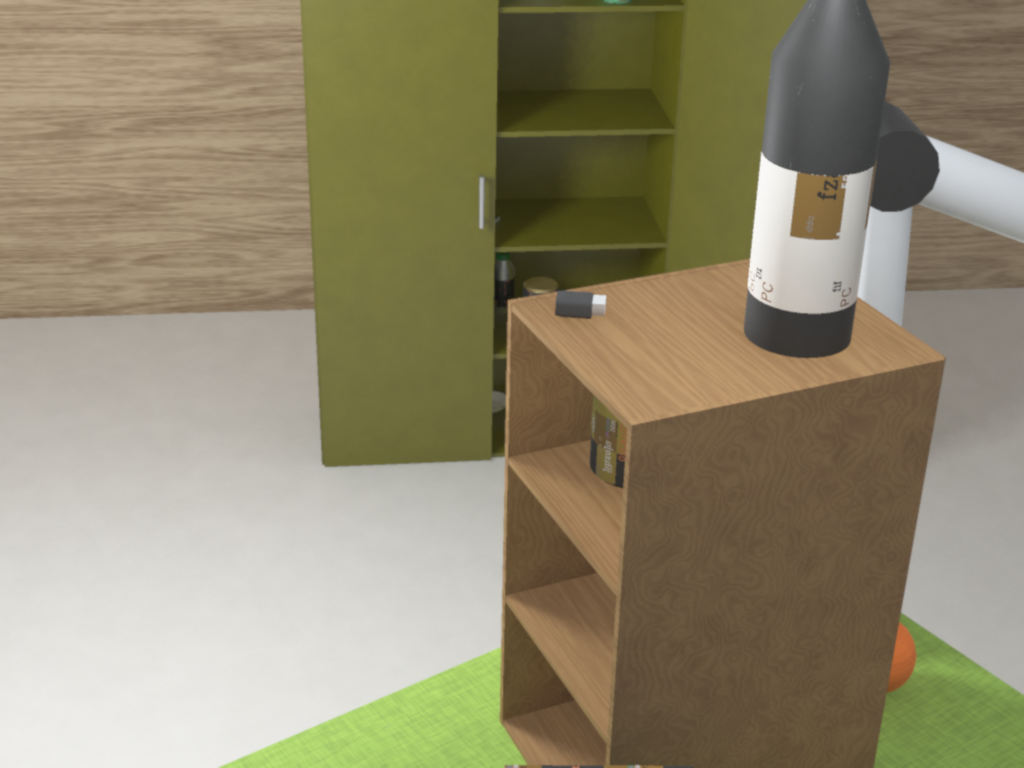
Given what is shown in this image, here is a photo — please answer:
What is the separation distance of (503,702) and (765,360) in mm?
491

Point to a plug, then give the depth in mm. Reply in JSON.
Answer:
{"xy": [579, 304], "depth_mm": 1270}

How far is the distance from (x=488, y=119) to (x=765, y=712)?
1772 mm

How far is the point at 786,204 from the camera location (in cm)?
117.1

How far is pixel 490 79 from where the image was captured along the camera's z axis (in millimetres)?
2861

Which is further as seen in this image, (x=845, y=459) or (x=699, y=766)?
(x=699, y=766)

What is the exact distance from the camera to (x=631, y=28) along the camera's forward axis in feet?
10.235

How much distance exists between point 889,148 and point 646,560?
1.524 feet

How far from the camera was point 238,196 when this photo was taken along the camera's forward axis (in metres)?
3.729

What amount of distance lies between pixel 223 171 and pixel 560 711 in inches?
95.83

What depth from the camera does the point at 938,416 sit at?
347.4cm

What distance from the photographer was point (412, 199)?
2.959 m

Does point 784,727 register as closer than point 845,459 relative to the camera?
No

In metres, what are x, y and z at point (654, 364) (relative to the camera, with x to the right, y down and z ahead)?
(0.113, -0.015, 1.209)

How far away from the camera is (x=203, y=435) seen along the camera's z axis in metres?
3.336

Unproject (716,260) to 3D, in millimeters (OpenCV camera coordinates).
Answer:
(402, -243, 3001)

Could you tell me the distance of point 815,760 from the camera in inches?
54.84

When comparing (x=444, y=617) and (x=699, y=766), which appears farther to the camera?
(x=444, y=617)
